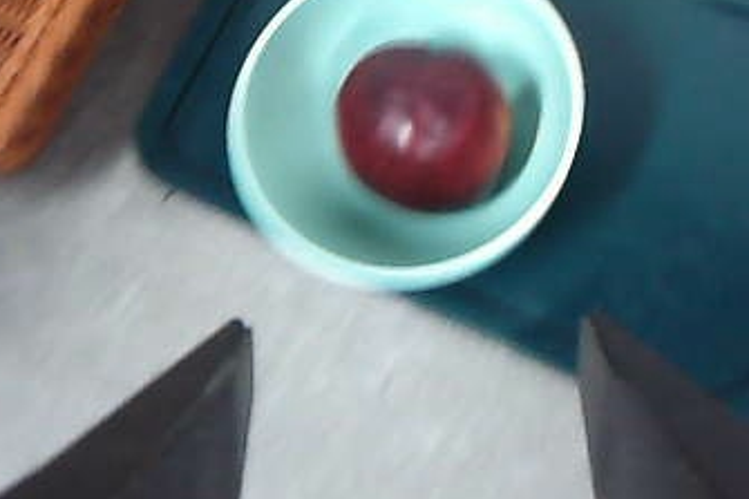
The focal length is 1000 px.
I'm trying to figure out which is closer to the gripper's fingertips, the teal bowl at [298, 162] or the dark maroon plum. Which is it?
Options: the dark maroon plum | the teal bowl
the dark maroon plum
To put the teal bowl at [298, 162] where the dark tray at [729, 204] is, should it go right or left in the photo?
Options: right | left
right
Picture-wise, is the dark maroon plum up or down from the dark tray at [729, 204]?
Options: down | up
up
